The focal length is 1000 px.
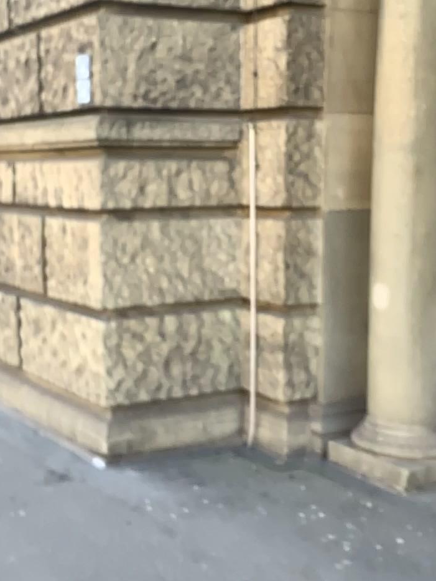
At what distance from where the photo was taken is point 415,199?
472cm

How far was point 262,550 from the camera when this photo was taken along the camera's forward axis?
3.99 metres

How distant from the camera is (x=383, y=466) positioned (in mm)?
4729

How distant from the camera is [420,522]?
14.1ft

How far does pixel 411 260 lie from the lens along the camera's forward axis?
187 inches
